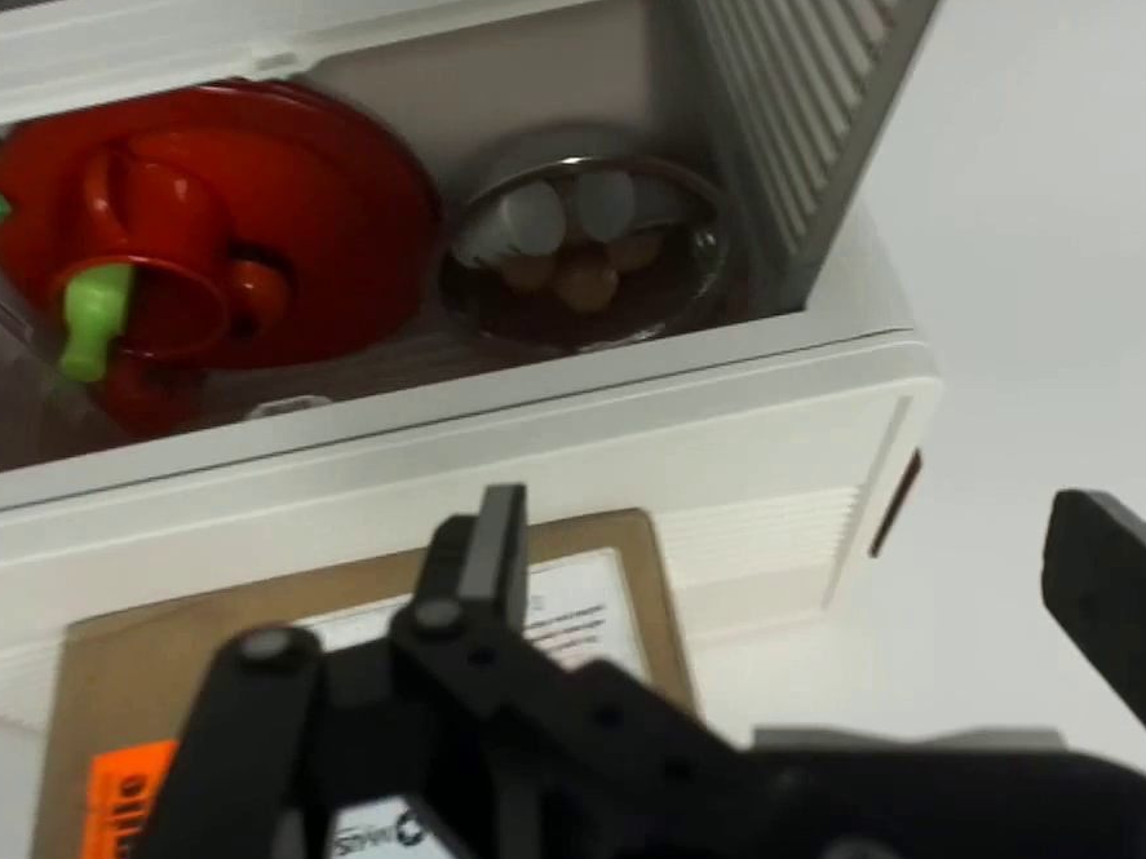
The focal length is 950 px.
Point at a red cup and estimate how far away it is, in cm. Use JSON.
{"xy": [171, 225], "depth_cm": 50.9}
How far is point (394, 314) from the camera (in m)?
0.643
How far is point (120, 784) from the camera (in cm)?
35.7
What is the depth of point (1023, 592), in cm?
62.6
